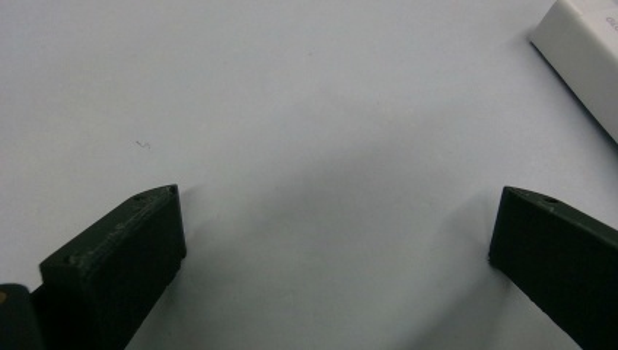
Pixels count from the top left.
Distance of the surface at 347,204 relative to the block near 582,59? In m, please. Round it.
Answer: 0.10 meters
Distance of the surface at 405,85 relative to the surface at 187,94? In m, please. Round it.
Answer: 0.09 meters
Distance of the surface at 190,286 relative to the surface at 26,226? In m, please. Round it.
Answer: 0.06 meters
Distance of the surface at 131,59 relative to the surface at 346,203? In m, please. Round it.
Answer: 0.11 meters
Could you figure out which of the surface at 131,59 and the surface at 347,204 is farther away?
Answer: the surface at 131,59
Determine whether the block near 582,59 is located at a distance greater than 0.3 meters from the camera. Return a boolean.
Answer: false
